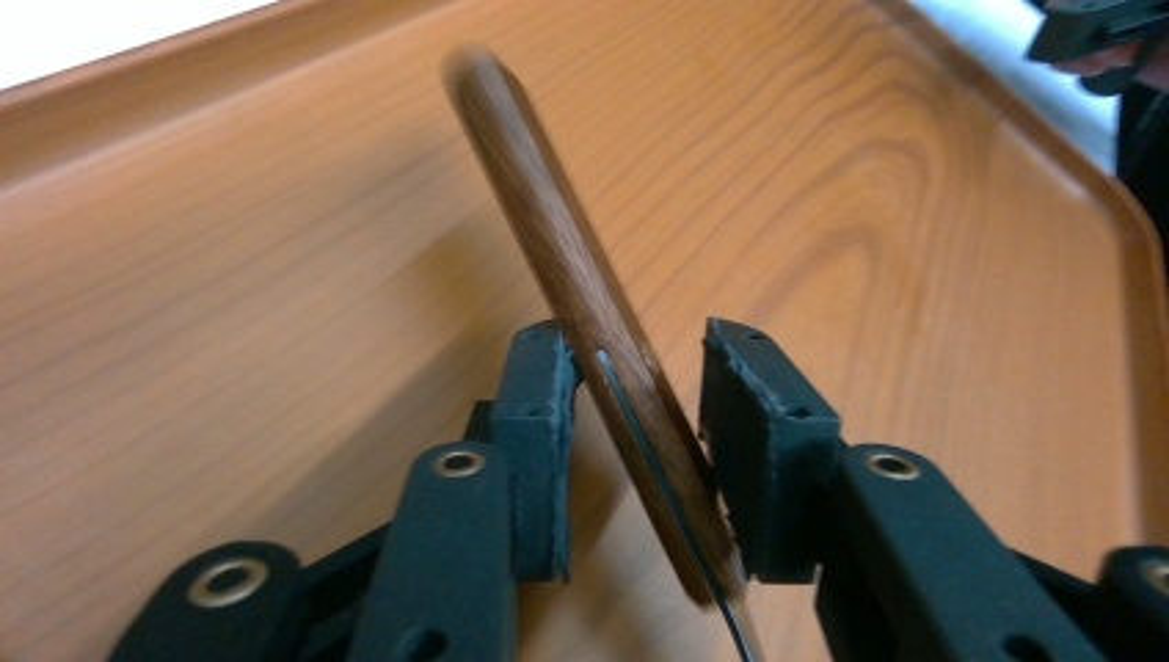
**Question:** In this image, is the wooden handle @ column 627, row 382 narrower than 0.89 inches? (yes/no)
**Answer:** Yes

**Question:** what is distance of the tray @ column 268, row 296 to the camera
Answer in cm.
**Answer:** Somewhere near 10.7 centimeters.

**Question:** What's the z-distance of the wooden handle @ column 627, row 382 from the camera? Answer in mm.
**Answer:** The camera is 86 millimeters from the wooden handle @ column 627, row 382.

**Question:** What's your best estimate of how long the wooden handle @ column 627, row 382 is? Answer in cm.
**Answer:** I make the wooden handle @ column 627, row 382 about 8.8 centimeters.

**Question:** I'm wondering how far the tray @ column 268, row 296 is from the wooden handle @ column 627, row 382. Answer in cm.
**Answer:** About 6.8 centimeters apart.

